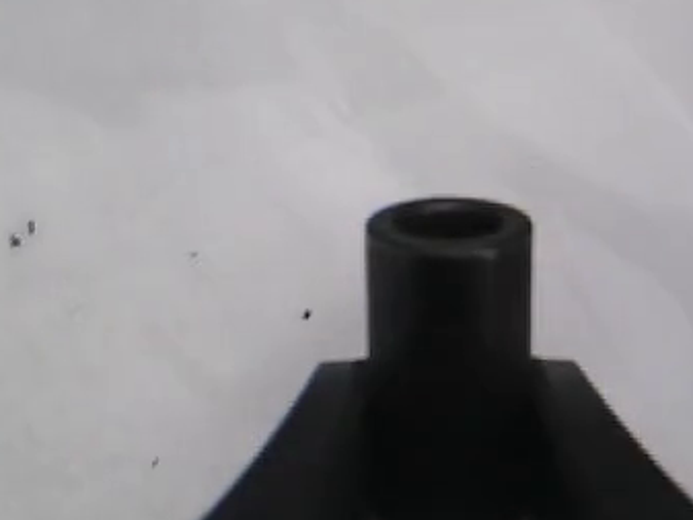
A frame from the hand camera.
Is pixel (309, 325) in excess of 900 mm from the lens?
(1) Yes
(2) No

(2)

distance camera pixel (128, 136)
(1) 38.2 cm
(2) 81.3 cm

(1)

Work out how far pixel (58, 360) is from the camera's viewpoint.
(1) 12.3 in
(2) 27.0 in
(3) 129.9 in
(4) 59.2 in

(1)

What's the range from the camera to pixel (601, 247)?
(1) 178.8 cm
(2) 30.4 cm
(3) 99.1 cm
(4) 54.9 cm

(4)

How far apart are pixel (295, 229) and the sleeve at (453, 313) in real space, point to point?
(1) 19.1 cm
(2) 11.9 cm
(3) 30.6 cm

(3)

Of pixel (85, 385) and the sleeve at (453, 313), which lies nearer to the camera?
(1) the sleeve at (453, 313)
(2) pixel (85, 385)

(1)

